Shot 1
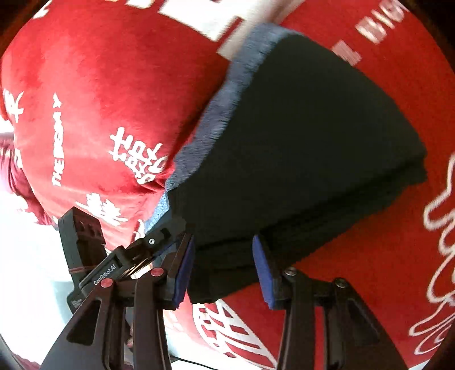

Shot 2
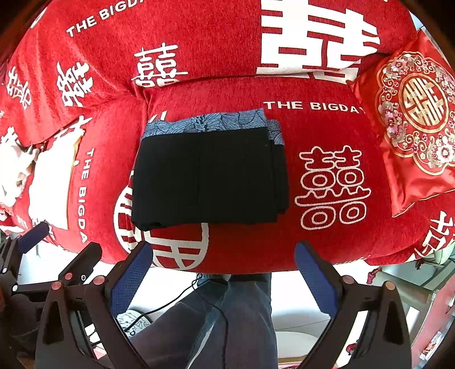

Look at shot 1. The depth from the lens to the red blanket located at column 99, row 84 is eighteen centimetres.
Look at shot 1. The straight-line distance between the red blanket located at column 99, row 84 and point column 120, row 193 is thirty-one centimetres.
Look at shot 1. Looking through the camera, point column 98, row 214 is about fifty-two centimetres away.
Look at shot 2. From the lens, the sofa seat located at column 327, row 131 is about thirty-three centimetres away.
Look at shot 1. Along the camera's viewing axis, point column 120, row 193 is forty-two centimetres out.
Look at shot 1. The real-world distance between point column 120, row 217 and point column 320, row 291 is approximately sixty-three centimetres.
